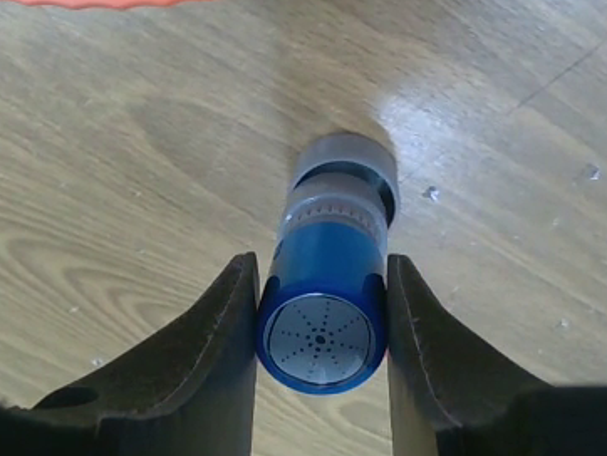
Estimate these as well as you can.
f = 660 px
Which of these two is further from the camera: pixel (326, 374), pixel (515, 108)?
Pixel (515, 108)
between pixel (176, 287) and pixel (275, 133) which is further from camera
Pixel (176, 287)
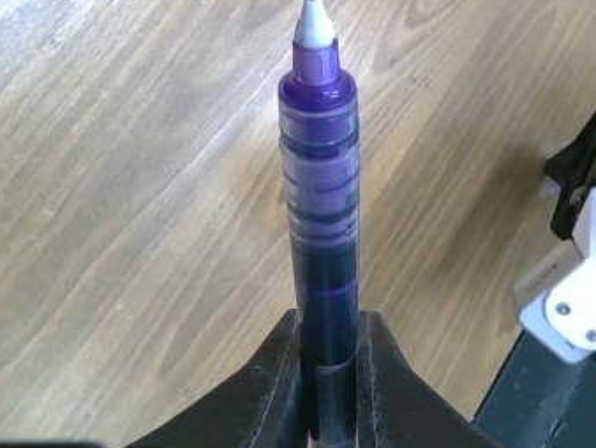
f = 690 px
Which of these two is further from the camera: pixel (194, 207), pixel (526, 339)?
Pixel (526, 339)
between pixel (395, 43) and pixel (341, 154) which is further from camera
Pixel (395, 43)
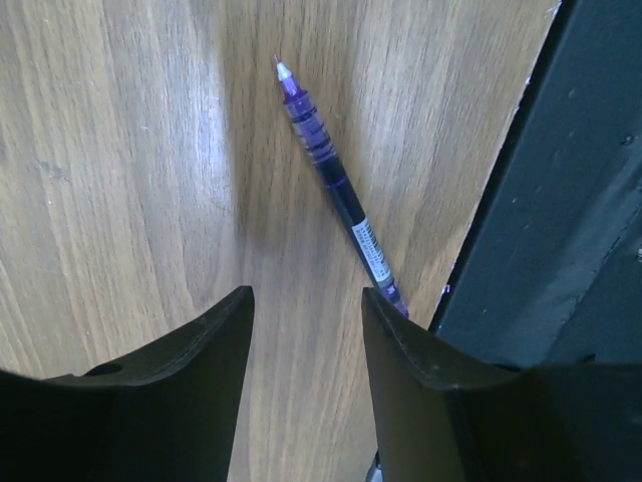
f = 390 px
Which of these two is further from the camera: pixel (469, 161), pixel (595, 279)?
Pixel (595, 279)
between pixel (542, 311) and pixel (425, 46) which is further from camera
Pixel (542, 311)
